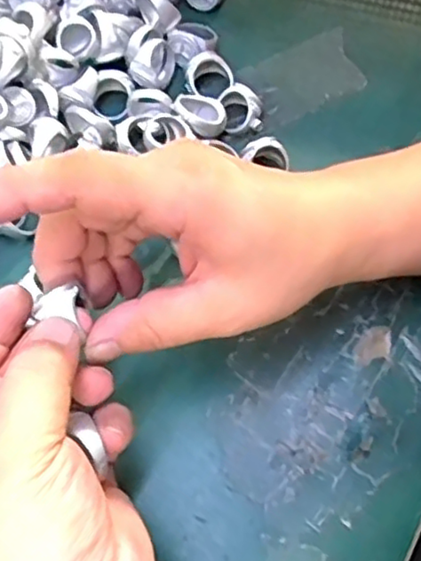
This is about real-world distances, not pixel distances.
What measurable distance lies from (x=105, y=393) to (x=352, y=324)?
122 mm

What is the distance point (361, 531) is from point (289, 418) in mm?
53

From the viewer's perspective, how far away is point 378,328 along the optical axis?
296 mm

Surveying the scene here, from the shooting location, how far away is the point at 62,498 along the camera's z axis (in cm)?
19.2

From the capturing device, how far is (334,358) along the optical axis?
0.292 metres

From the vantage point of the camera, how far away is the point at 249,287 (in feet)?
0.759

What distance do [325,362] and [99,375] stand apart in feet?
0.352

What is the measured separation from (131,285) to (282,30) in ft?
0.624

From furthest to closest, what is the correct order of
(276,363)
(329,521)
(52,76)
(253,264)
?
(52,76) > (276,363) > (329,521) > (253,264)

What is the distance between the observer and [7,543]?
7.33 inches

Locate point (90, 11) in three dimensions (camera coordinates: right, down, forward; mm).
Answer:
(-63, -142, 346)

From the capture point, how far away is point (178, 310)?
23.5 cm

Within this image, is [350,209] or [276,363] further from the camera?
[276,363]

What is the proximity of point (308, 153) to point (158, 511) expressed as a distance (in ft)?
0.615

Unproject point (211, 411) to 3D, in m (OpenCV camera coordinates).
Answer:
(0.001, 0.057, 0.287)

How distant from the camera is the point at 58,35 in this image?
13.84 inches

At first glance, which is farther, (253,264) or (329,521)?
(329,521)

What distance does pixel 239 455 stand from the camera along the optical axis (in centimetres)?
27.8

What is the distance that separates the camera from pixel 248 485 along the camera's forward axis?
10.76 inches

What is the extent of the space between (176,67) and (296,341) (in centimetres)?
16.8

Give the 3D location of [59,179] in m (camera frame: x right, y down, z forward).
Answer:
(-0.048, -0.032, 0.209)

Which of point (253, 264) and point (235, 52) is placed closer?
point (253, 264)

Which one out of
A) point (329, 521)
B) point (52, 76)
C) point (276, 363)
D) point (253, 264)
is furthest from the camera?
point (52, 76)
